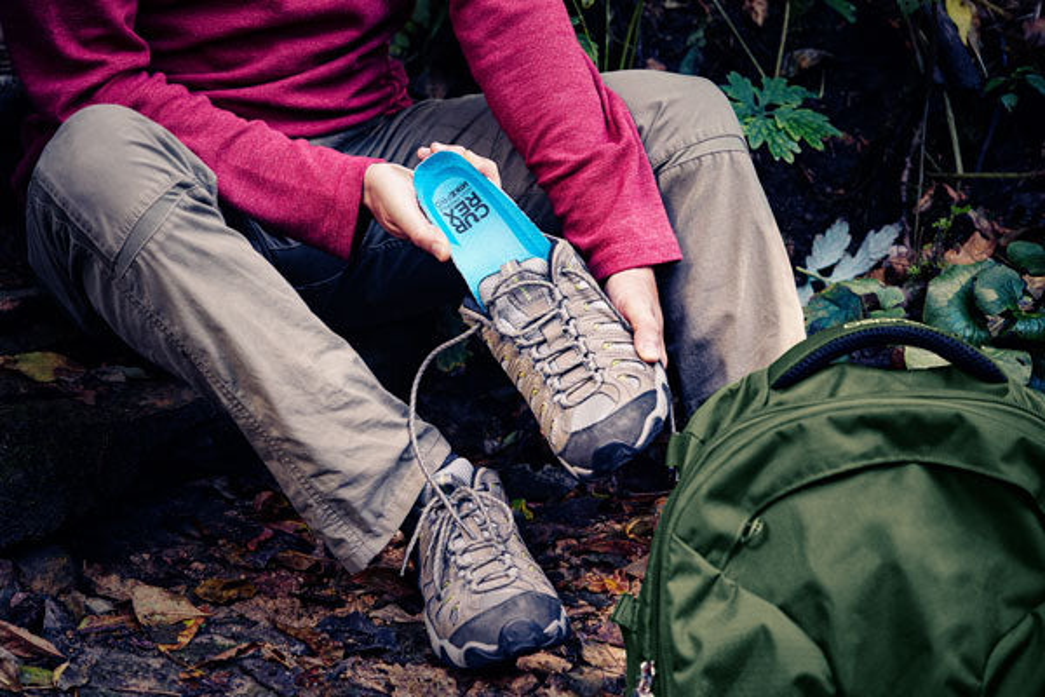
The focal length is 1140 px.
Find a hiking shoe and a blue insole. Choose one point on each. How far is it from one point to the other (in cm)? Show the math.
Hiking shoe: pixel (572, 359), depth ≈ 90.6 cm
Blue insole: pixel (476, 218), depth ≈ 97.2 cm
Gap in the image plane ≈ 14.3 cm
Depth gap = 97.2 - 90.6 = 6.6 cm
Straight-line distance = √(gap in the image plane² + depth gap²) = √(14.3² + 6.6²) = 15.7 cm
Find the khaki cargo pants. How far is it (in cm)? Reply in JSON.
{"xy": [293, 291], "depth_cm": 92.3}
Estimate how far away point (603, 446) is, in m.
0.86
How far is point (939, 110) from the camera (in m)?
1.44
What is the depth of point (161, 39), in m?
1.06
